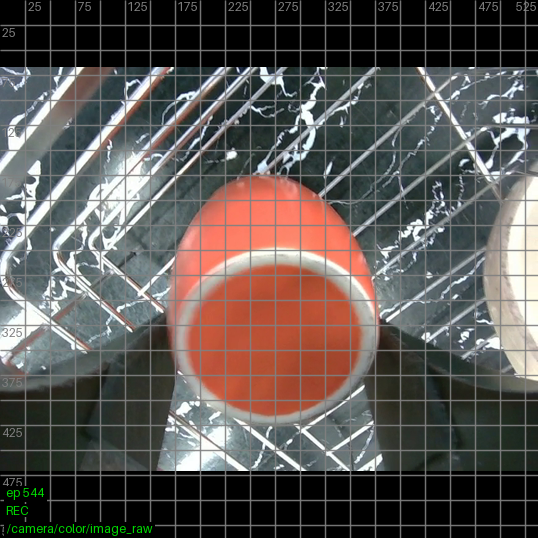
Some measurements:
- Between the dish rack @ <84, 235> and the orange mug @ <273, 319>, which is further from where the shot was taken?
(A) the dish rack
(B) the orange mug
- A
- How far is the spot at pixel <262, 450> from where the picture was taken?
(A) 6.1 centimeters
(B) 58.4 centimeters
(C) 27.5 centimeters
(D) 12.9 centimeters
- C
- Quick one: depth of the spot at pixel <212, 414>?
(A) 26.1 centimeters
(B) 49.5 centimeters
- A
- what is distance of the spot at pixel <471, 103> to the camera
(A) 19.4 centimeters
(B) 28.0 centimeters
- A
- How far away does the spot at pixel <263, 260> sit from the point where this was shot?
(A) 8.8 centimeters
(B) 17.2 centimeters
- A
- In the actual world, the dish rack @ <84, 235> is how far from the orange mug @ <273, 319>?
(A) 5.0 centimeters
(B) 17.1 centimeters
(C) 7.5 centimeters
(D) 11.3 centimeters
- B
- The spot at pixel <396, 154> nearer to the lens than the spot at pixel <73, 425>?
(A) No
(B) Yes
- A
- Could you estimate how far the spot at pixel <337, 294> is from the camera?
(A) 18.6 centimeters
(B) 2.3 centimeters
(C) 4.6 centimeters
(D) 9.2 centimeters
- D
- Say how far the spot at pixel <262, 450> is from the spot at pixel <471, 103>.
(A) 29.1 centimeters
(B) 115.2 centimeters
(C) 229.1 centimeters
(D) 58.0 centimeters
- A
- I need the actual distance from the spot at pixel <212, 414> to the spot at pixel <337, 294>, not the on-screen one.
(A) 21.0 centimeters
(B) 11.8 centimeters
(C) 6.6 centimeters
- A
